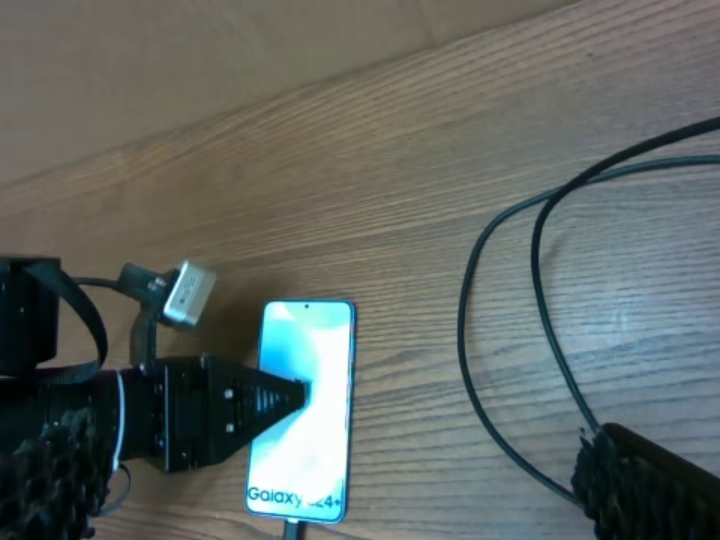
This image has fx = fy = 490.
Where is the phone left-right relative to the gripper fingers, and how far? Left: 4.4cm
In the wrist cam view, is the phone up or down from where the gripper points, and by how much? Down: 21.3cm
